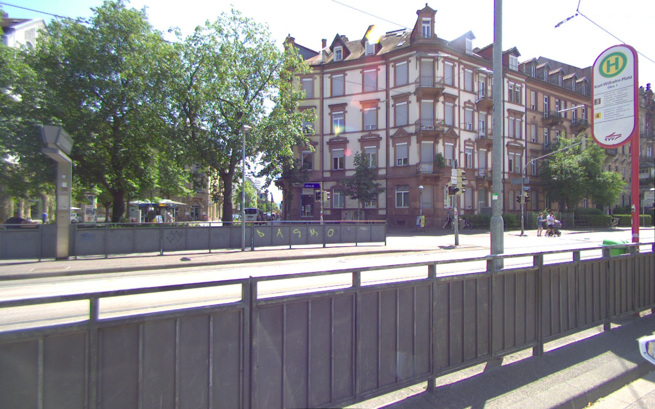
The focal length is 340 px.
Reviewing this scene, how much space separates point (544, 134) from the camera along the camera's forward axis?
3976 cm

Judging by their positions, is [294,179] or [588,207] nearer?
[294,179]

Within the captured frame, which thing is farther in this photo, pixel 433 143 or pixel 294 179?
pixel 294 179

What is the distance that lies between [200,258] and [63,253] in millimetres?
3715

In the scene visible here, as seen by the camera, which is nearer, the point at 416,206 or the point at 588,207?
the point at 416,206

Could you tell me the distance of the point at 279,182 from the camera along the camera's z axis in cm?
3582

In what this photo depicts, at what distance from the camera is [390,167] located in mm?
31513

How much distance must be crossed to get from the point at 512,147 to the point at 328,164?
64.8 feet

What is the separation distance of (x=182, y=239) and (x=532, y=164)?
130 ft

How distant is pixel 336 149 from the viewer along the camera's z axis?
33.9 metres

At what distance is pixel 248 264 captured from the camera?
929cm

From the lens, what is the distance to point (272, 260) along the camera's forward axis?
986cm

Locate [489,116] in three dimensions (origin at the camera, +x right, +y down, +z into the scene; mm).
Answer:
(1511, -826, 3179)

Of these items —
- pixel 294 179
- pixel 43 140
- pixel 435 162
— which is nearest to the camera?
pixel 43 140

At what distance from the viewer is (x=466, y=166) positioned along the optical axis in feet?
106

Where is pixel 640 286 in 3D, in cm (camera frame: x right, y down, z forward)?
(418, 103, 453)

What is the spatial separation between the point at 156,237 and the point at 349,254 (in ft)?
20.0

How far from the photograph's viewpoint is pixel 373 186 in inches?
1285

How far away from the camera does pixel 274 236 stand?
481 inches

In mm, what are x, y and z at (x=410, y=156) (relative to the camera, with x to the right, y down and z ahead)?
(7296, -4331, 30330)

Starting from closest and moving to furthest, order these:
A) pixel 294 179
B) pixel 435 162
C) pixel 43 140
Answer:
1. pixel 43 140
2. pixel 435 162
3. pixel 294 179

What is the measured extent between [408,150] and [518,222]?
39.8 ft

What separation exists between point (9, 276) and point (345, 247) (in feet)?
28.4
